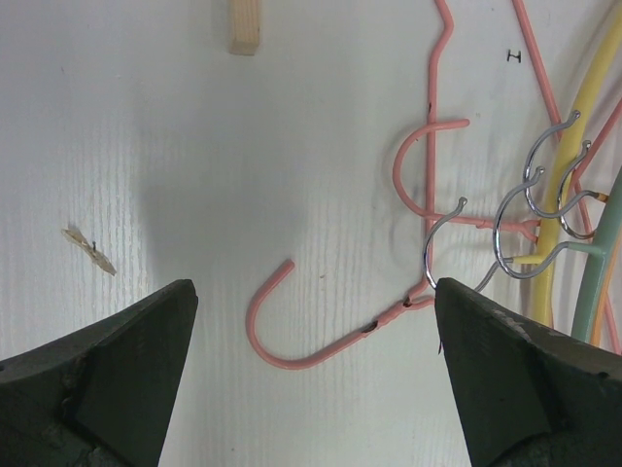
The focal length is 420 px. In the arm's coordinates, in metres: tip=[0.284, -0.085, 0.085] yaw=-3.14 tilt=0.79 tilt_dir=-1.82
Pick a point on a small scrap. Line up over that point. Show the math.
Small scrap: pixel (74, 235)
Where the gripper would land: (279, 253)
Error right in the picture ≈ -0.098 m
Error up in the picture ≈ 0.012 m
Picture right, in the arm's axes = (cos(yaw), sin(yaw)) = (cos(-3.14), sin(-3.14)) = (-1.000, -0.002)
Picture up, in the arm's axes = (-sin(yaw), cos(yaw)) = (0.002, -1.000)
Move = error right · picture right + error up · picture up = -0.098 · (-1.000, -0.002) + 0.012 · (0.002, -1.000) = (0.098, -0.012) m
New position = tip + move = (0.284, -0.085) + (0.098, -0.012) = (0.382, -0.097) m
Length of the move = √(0.098² + (-0.012)²) = 0.099 m
Lined up before moving (within 0.02 m)? 0.099 ≥ 0.02, so no
